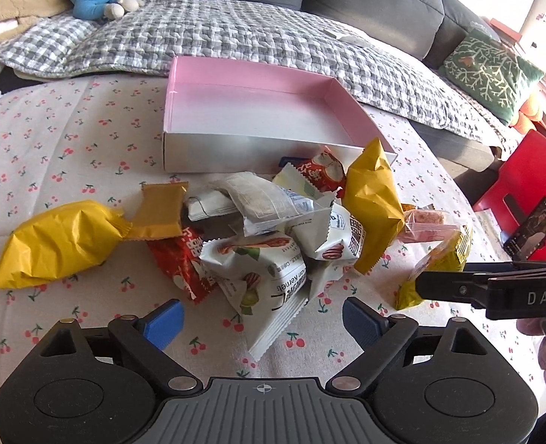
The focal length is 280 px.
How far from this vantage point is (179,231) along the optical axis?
163 mm

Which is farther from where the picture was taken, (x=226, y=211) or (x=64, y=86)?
(x=64, y=86)

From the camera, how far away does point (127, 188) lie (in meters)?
0.23

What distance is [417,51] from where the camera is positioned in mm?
857

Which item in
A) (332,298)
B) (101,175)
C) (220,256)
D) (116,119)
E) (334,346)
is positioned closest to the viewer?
(220,256)

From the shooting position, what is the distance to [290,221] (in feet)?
0.53

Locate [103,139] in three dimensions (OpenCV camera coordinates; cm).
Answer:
(-18.6, -9.3, 25.8)

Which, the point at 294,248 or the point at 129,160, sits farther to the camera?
the point at 129,160

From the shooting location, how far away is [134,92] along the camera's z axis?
12.78 inches

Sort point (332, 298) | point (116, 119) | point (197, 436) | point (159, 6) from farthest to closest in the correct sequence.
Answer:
point (159, 6)
point (116, 119)
point (332, 298)
point (197, 436)

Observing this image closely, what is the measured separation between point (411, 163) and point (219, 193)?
325 mm

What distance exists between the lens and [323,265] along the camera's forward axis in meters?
0.18

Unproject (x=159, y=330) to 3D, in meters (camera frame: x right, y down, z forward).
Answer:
(-0.049, 0.046, 0.107)

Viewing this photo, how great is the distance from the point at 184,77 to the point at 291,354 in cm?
36.7

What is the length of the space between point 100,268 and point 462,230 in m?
0.28

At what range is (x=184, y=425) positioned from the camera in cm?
4.4

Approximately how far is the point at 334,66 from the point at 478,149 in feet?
1.69

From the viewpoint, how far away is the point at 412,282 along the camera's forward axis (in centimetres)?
21.0

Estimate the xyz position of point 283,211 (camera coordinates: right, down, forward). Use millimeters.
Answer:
(6, -6, 162)

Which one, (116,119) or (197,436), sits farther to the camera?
(116,119)

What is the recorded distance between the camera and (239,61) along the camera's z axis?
348 millimetres

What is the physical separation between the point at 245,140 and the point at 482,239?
365 millimetres

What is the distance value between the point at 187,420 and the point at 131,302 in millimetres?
151
